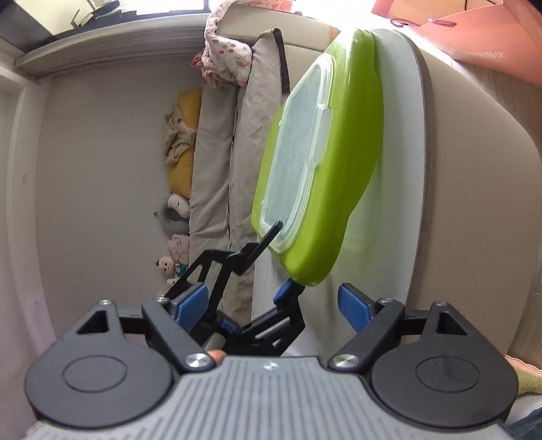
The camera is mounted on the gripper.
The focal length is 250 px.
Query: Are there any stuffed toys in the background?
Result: Yes, there are.
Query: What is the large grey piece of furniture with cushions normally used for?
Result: Sitting or lounging on
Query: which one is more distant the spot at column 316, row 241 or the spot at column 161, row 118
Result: spot at column 161, row 118
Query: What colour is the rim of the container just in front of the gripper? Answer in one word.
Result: Green
